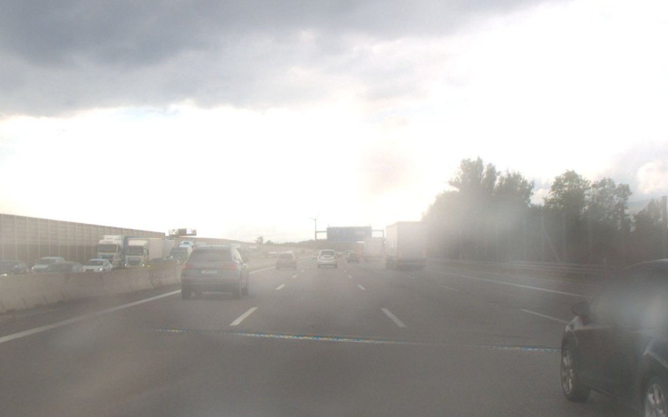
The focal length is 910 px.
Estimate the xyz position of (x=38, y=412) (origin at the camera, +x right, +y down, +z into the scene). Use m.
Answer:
(-2.81, 1.85, 8.62)

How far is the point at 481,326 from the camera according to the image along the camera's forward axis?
18.8 m

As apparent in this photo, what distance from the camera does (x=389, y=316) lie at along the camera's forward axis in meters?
21.6

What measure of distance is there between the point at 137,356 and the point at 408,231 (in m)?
63.4

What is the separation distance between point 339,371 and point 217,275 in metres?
15.4

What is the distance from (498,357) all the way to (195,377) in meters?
4.64

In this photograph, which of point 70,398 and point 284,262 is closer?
point 70,398

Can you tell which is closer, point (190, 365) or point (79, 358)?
point (190, 365)

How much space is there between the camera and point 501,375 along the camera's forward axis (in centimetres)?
1109

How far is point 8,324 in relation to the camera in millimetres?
18901

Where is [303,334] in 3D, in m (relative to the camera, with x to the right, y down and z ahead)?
(-0.59, 2.34, 17.66)

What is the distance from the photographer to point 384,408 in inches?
350

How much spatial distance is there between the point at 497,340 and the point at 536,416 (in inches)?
297

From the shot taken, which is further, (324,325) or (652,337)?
(324,325)

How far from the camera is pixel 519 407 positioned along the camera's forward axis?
901 cm

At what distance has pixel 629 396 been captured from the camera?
25.2 ft

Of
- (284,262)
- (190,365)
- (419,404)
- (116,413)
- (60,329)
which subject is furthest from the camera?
(284,262)

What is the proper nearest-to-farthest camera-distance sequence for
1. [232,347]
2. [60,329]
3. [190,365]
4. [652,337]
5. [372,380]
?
[652,337], [372,380], [190,365], [232,347], [60,329]

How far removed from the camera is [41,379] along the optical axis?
11113 mm

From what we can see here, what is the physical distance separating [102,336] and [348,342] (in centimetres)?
473

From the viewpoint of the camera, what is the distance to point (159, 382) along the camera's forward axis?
10711 millimetres

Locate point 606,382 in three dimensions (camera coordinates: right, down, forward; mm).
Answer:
(2536, 1542, 8399)

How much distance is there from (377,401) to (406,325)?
9.78 m
